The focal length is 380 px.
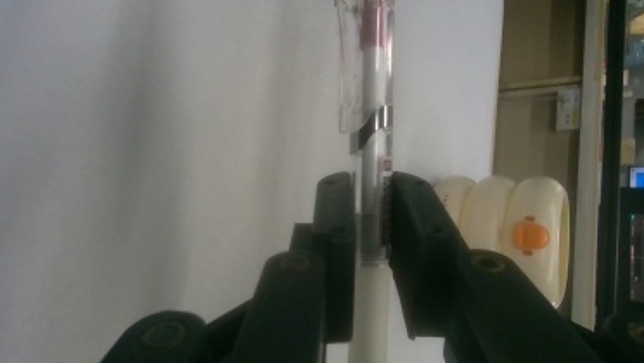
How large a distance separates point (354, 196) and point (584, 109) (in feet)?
5.300

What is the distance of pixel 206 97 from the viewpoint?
0.147 metres

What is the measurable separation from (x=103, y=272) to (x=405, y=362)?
24.7cm

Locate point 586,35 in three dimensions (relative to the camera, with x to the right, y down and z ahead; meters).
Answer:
(1.019, -0.565, 1.395)

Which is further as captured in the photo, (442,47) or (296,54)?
(442,47)

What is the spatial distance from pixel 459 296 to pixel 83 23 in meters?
0.125

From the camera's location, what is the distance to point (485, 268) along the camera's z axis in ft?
0.213

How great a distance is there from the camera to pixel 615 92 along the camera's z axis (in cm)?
108.8

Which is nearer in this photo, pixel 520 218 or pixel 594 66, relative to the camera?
pixel 520 218

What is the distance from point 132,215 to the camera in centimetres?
12.6

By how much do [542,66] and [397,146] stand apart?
158.4 cm

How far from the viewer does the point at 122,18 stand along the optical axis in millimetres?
121

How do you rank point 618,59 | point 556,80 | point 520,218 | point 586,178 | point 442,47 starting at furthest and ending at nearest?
point 556,80 → point 586,178 → point 618,59 → point 442,47 → point 520,218

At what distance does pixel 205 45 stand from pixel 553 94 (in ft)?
5.450

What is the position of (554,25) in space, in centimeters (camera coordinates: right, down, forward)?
(97.4, -65.5, 151.7)

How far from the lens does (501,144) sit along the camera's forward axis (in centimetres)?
161.3

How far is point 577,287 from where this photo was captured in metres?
1.240

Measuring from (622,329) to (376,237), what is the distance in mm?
46

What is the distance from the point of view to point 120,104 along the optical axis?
0.122m

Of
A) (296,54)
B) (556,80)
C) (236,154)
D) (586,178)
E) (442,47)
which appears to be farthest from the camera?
(556,80)

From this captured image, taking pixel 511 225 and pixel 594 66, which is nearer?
pixel 511 225

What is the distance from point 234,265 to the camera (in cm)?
16.0

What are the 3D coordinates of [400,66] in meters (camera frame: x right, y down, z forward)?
(0.058, -0.085, 0.273)
